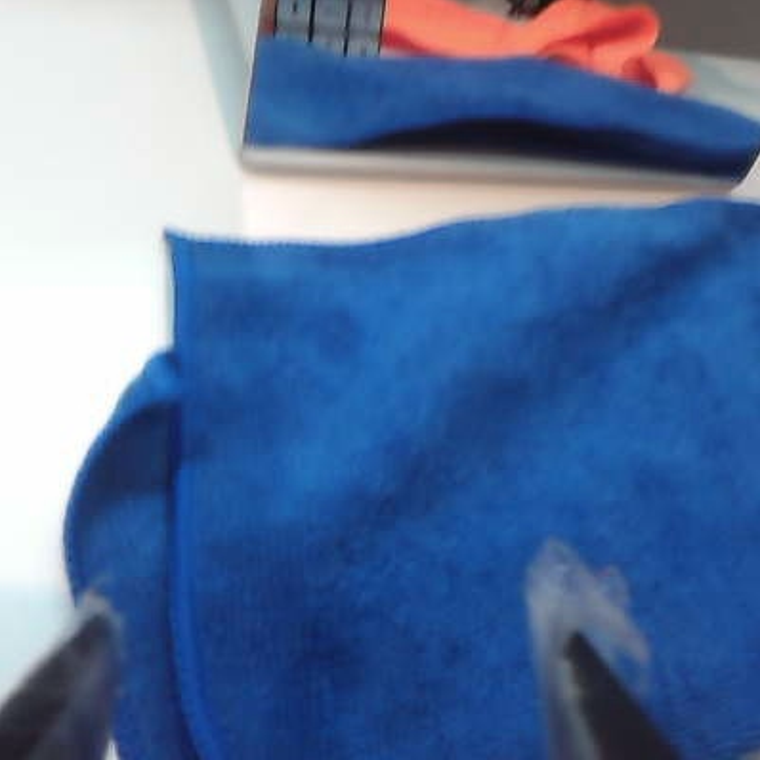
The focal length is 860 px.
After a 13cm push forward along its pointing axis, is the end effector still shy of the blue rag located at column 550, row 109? yes
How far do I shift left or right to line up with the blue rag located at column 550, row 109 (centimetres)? 5.4cm right
